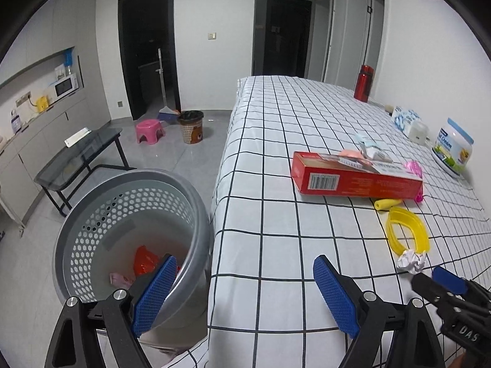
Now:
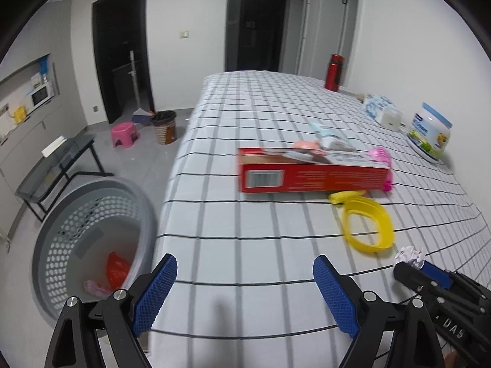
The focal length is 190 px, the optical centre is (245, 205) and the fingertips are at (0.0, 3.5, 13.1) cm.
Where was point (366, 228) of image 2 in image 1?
[404, 234]
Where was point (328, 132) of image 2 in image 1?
[371, 143]
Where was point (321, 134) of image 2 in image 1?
[365, 145]
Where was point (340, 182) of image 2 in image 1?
[384, 190]
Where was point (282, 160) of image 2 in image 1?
[339, 165]
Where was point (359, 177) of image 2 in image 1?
[398, 187]
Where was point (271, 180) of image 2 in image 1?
[329, 183]
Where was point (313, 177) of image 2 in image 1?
[363, 184]
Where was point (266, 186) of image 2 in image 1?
[324, 189]
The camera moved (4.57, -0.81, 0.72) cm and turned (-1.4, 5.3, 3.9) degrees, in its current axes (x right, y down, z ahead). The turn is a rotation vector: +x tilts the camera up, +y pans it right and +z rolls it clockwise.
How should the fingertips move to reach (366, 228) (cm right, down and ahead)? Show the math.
In image 1: (404, 234)
Lens distortion: too large to triangulate
Estimated depth ≈ 19.6 cm
Right of the camera ≈ 14.8 cm
Down from the camera ≈ 2.9 cm
Offset = (right, down, depth) - fingertips = (14.8, 2.9, 19.6) - (0.0, 3.5, 13.1) = (14.8, -0.6, 6.5) cm
Is that point where the fingertips would close? no
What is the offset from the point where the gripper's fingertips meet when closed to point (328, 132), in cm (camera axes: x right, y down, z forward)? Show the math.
In image 1: (371, 143)
Lens distortion: too large to triangulate
Estimated depth ≈ 25.0 cm
Right of the camera ≈ 12.4 cm
Down from the camera ≈ -10.9 cm
Offset = (right, down, depth) - fingertips = (12.4, -10.9, 25.0) - (0.0, 3.5, 13.1) = (12.4, -14.4, 11.9) cm
Is that point where the fingertips would close? no
